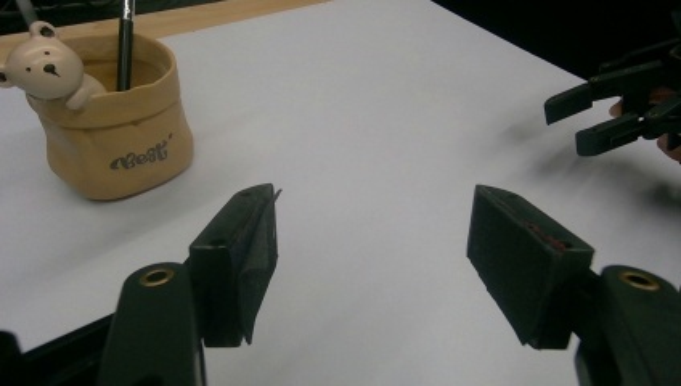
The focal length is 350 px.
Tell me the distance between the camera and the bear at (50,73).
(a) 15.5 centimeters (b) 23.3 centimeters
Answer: a
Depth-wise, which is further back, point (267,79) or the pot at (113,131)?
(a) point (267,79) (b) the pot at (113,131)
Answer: a
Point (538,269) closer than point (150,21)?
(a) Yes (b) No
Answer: a
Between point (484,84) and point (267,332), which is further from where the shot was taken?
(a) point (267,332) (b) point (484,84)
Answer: b
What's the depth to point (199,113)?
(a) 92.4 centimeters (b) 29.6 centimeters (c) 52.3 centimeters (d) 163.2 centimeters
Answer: b
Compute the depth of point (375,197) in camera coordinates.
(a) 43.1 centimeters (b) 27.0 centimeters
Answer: b
